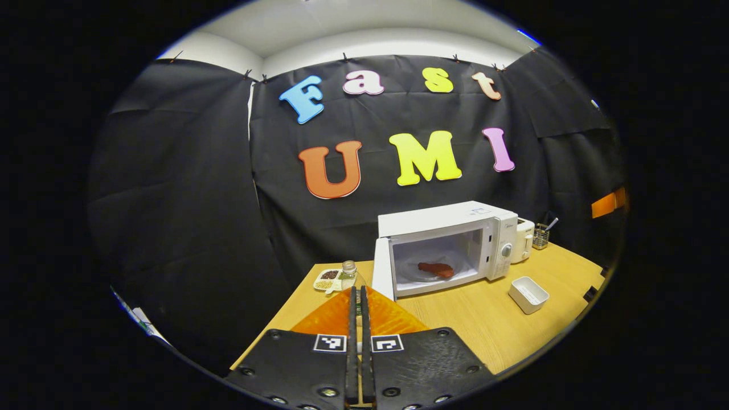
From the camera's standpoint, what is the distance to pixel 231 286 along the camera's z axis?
0.541 m

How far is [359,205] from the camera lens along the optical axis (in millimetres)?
849

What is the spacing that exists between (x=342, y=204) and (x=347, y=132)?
0.403m

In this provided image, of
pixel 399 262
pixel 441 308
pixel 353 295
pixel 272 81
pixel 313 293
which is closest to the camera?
pixel 353 295

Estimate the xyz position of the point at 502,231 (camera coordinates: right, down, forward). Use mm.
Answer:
(373, 72, 382)

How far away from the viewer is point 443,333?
0.062 meters

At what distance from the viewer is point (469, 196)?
0.827 meters

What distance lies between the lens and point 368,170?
2.762 ft

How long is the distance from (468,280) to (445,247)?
8.63 inches

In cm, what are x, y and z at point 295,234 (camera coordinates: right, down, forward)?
(-33.9, 15.3, 85.6)

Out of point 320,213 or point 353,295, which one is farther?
point 320,213

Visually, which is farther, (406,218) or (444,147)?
(444,147)

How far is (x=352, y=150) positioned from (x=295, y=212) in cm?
43.5

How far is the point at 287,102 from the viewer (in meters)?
0.785

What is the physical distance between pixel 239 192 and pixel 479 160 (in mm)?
1189

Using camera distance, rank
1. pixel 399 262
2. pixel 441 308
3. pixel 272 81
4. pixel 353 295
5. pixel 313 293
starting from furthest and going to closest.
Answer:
pixel 272 81, pixel 399 262, pixel 313 293, pixel 441 308, pixel 353 295

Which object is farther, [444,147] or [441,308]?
[444,147]

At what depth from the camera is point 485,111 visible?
74.3 centimetres

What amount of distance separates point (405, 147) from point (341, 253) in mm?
665

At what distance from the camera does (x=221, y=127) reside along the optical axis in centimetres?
53.7

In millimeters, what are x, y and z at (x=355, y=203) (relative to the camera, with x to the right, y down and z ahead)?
(-38, -26, 849)

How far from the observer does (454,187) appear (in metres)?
0.834

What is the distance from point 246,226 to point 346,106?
0.823m
